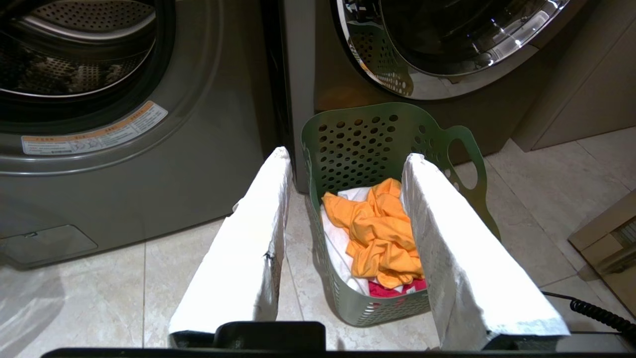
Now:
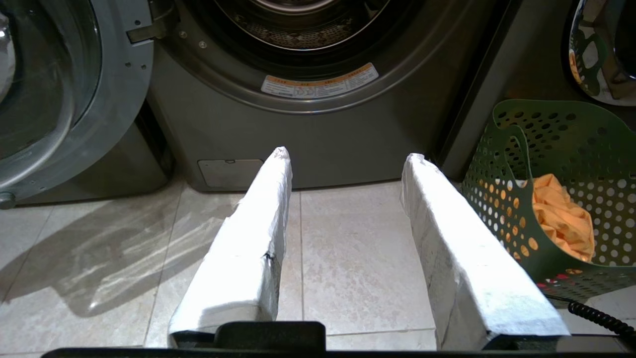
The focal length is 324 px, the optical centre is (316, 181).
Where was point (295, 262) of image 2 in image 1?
[136, 331]
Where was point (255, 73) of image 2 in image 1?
[5, 137]
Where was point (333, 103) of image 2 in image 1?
[125, 151]
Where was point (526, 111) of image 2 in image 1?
[346, 120]
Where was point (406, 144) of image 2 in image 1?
[241, 173]
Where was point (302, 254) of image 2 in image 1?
[144, 319]
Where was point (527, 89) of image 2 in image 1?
[337, 99]
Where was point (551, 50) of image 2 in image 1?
[340, 59]
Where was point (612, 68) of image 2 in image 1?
[407, 68]
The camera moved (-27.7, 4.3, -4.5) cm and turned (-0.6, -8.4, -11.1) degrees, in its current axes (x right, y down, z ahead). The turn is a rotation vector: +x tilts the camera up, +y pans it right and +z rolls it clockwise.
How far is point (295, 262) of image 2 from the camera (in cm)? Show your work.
Same point in image 1: (136, 331)
Lens distortion: small
Corrected for the turn = (136, 331) rotated by (0.6, 8.4, 11.1) degrees = (172, 286)
Disparity in x = 172 - 295 = -123 px
Pixels from centre = 172 - 316 = -144 px
Depth = (focal length * move right - pixels from centre * move ahead) / disparity = (324 * (-27.7) - (-144) * (-4.5)) / (-123) = (-8974.8 - 648) / (-123) = -9622.8 / (-123) = 78.2 cm
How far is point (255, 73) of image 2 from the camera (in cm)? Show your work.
Same point in image 1: (5, 137)
Lens distortion: small
Corrected for the turn = (5, 137) rotated by (0.6, 8.4, 11.1) degrees = (97, 90)
Disparity in x = 97 - 255 = -158 px
Pixels from centre = 97 - 316 = -219 px
Depth = (focal length * move right - pixels from centre * move ahead) / disparity = (324 * (-27.7) - (-219) * (-4.5)) / (-158) = (-8974.8 - 985.5) / (-158) = -9960.3 / (-158) = 63.0 cm
